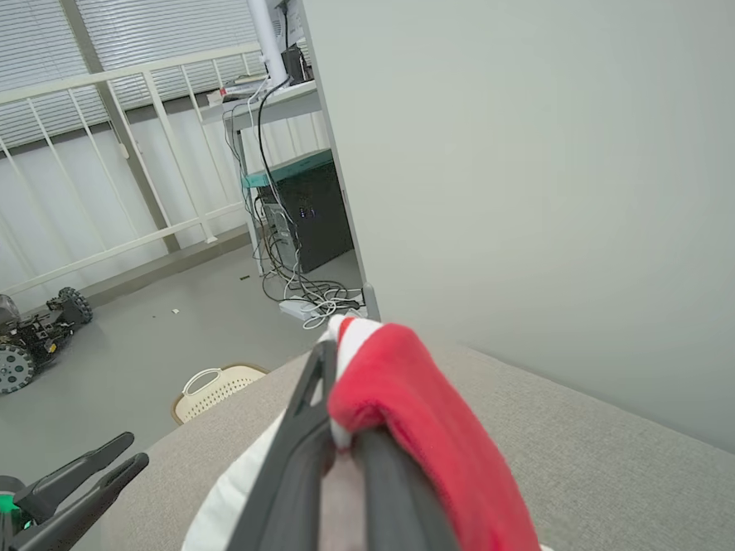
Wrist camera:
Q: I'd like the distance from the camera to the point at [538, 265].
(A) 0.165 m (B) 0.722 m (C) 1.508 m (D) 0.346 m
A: (B) 0.722 m
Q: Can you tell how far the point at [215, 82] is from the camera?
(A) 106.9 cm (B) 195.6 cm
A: (B) 195.6 cm
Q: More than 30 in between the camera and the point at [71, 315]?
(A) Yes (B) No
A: (A) Yes
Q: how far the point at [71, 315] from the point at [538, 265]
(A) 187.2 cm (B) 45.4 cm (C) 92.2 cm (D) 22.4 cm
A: (A) 187.2 cm
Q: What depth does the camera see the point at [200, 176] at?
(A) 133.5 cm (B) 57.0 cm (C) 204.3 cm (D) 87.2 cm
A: (C) 204.3 cm
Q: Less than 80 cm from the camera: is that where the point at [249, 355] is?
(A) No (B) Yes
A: (A) No
